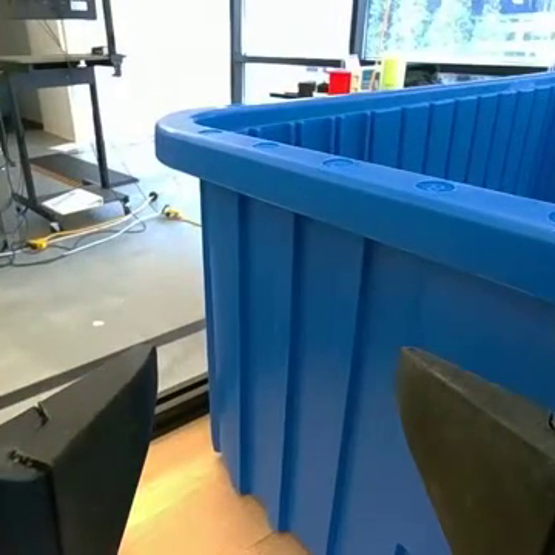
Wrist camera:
L/R offset from the gripper to the bin at 446,221	Right: 0.04 meters.
wrist-cam vertical offset from the gripper axis to the bin at 446,221	Up: 0.03 meters.
the bin at 446,221 observed depth	0.11 meters.
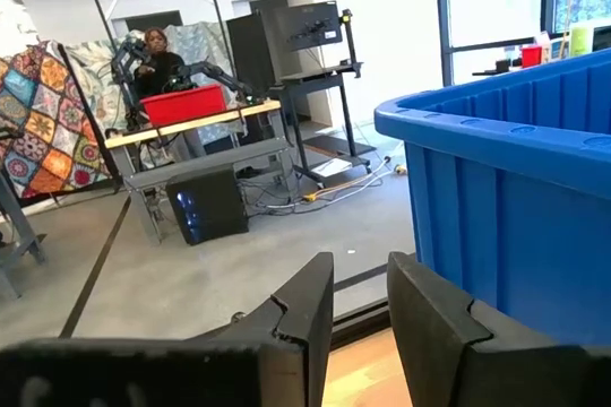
L/R offset from the gripper to the bin at 547,148	Right: 0.06 meters.
wrist-cam vertical offset from the gripper axis to the bin at 547,148	Up: 0.03 meters.
the bin at 547,148 observed depth	0.12 meters.
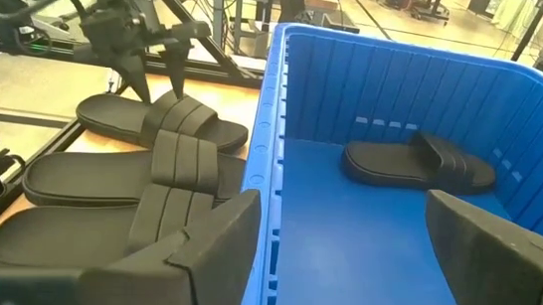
L/R offset from the gripper to the textured strap at 183,115	Left: 0.21 meters.
the textured strap at 183,115 observed depth	0.49 meters.
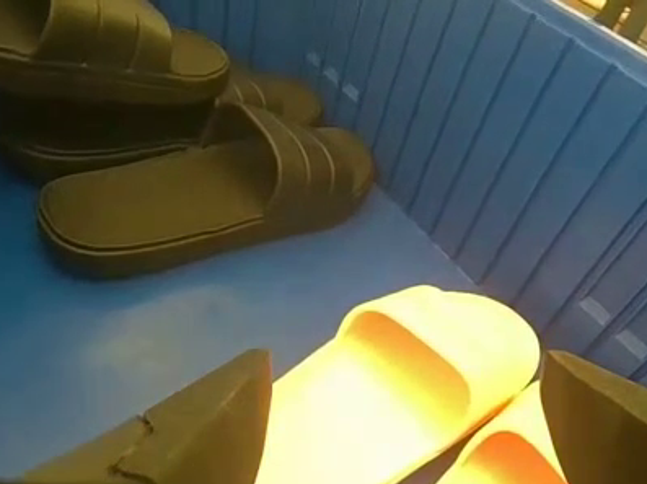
L/R offset from the gripper to the textured strap at 105,33	Left: 0.17 meters.
the pale slide at 431,357 observed depth	0.30 meters.
